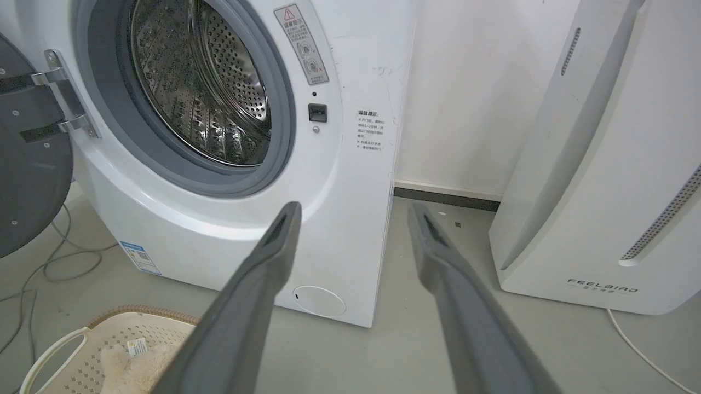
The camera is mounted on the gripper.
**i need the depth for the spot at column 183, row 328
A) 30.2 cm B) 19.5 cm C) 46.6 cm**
C

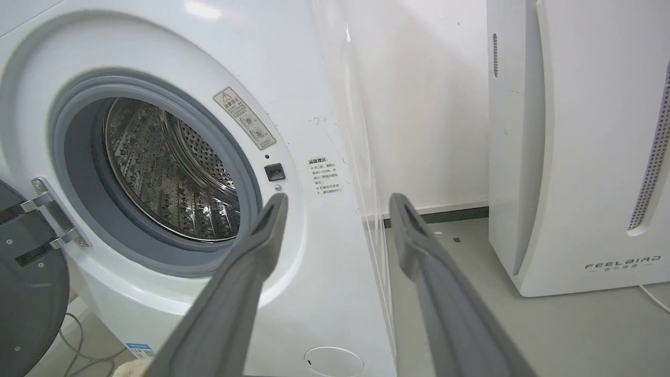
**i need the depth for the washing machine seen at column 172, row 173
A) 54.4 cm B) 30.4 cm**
A

